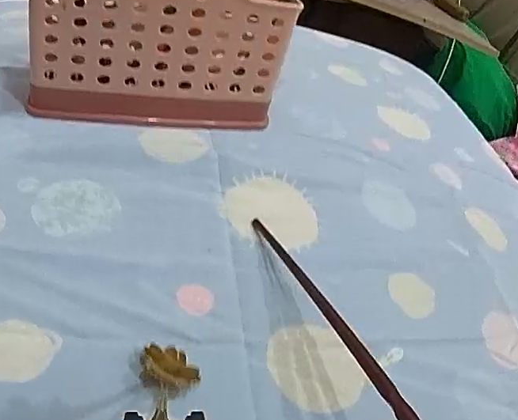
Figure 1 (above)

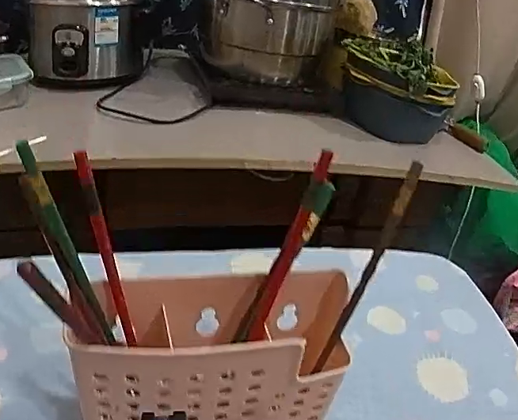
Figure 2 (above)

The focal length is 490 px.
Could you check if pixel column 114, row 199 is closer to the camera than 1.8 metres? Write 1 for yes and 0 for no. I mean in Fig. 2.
1
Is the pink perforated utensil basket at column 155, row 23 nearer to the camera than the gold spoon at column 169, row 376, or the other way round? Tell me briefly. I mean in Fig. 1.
The gold spoon is closest.
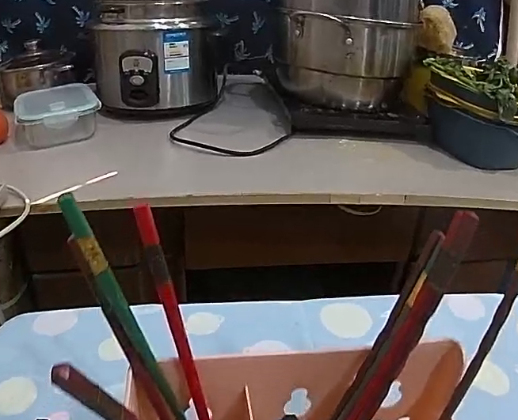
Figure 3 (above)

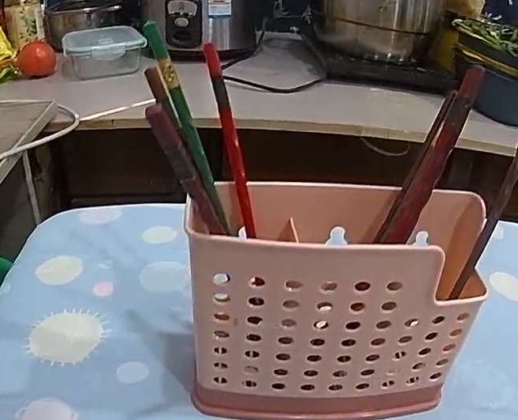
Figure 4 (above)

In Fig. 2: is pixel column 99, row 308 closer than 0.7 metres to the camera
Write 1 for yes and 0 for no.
1
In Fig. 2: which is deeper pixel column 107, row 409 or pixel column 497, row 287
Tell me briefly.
Pixel column 497, row 287, it's more distant.
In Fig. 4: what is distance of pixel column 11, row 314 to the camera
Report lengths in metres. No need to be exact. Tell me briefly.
Depth: 0.38 metres.
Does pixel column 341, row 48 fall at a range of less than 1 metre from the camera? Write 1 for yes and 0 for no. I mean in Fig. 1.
1
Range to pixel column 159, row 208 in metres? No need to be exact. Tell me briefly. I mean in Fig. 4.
It's about 0.55 metres away.
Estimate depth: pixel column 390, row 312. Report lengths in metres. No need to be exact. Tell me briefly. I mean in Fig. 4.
About 0.27 metres.
